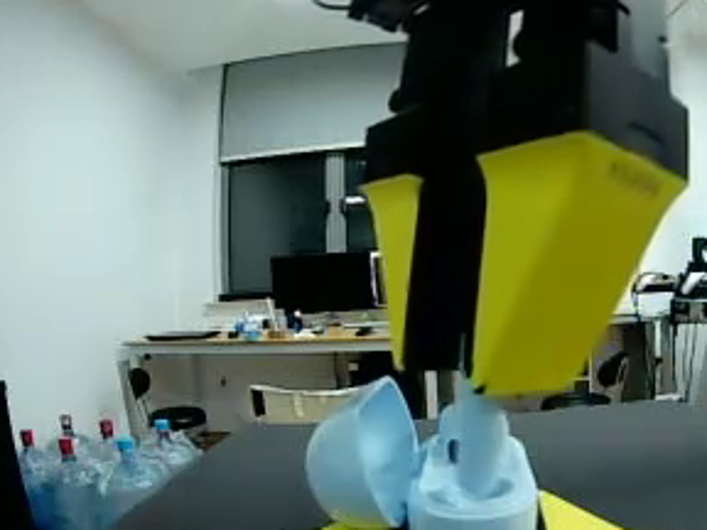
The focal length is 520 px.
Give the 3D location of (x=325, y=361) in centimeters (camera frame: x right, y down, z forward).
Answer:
(-16.3, 52.6, 281.1)

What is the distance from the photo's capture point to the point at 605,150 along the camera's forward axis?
0.058m

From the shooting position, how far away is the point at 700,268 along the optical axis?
188.5 centimetres

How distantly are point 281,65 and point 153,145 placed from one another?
94.8 cm

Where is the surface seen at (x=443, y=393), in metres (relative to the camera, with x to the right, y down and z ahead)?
(0.427, 0.629, 2.441)

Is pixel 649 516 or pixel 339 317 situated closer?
pixel 649 516

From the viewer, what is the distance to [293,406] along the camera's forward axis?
153.3 centimetres

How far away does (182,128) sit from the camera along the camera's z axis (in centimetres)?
325.1

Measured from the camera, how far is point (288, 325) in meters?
2.542

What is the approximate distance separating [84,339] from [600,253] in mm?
2596

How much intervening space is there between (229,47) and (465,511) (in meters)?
3.280

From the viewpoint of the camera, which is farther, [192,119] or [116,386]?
[192,119]

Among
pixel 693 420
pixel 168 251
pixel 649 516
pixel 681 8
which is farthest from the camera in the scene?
pixel 168 251

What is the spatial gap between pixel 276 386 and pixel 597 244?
9.575ft

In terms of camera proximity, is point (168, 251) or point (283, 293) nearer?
point (283, 293)

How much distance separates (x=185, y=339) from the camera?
8.073ft

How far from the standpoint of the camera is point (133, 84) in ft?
8.824

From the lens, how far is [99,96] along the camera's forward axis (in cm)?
240.5

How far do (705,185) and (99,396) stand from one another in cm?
347.2

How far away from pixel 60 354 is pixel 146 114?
4.825ft

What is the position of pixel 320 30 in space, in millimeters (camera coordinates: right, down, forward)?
(-248, -1364, 2819)

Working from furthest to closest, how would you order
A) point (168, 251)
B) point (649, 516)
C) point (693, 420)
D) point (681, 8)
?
point (168, 251) → point (681, 8) → point (693, 420) → point (649, 516)

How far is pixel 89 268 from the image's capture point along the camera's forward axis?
234.9 cm
